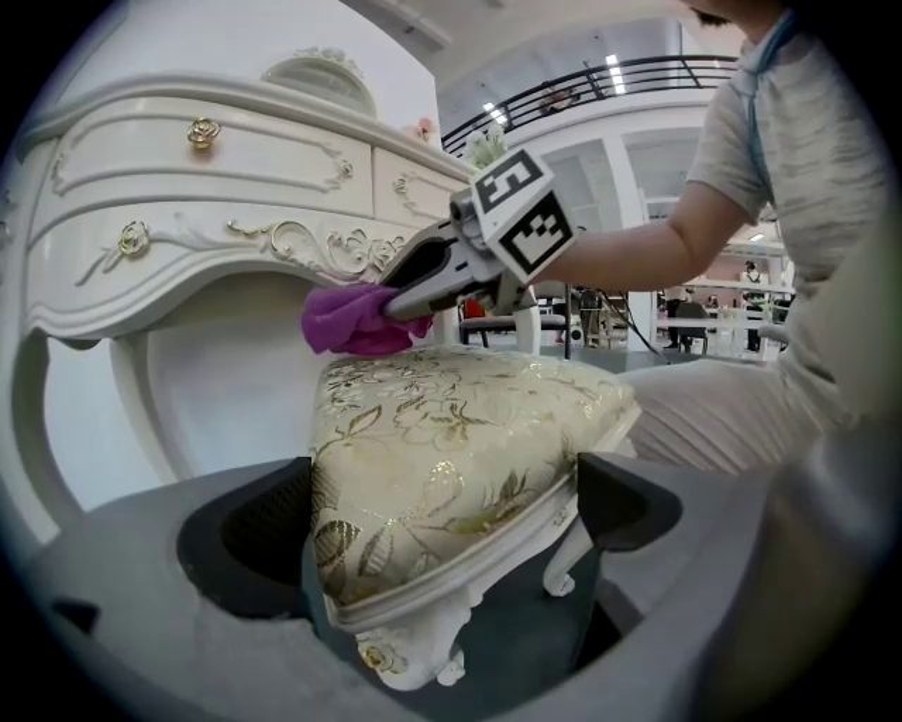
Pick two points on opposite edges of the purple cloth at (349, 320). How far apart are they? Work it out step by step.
Real size ≈ 13.7 cm
Edges: (300, 320), (431, 320)
Apparent size = 431 - 300 = 131 px
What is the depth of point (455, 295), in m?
0.191
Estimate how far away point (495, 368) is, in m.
0.185
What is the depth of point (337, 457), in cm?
8.4
